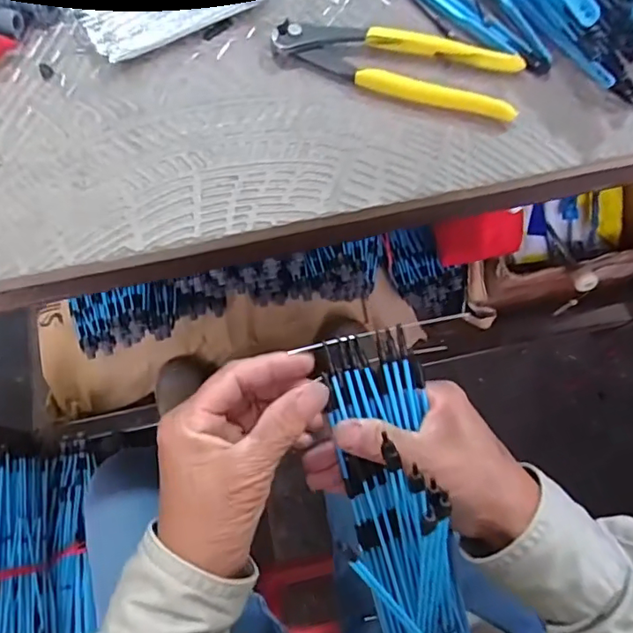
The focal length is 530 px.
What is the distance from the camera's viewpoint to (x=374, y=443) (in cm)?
28.7

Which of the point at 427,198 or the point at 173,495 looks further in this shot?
the point at 427,198

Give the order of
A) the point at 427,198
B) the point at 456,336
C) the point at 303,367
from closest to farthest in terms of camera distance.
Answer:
1. the point at 303,367
2. the point at 427,198
3. the point at 456,336

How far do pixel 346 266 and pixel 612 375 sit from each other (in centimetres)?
61.3

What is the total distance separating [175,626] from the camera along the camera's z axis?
0.24 metres

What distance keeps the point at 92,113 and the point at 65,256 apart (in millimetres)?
103

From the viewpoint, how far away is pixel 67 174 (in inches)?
13.14

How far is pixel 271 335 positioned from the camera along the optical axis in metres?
0.90

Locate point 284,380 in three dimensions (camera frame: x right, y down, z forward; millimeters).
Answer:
(-17, 34, 287)

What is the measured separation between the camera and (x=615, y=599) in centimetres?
27.6

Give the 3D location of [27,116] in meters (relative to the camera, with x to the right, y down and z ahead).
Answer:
(-0.187, -0.129, 0.346)

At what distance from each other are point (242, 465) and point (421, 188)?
199 millimetres

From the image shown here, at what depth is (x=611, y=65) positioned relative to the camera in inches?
13.83

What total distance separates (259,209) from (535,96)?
203mm

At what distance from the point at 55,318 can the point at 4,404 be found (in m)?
0.31

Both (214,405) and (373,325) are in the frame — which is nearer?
(214,405)

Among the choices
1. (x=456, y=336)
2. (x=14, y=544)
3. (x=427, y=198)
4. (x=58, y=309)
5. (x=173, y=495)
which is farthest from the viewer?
(x=456, y=336)

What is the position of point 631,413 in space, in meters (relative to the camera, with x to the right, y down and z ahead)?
(0.595, 0.184, 1.008)

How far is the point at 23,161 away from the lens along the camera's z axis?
1.101ft

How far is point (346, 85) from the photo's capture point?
0.36 meters

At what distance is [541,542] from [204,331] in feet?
2.25

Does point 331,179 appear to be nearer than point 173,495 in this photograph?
No

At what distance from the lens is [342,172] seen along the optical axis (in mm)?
338
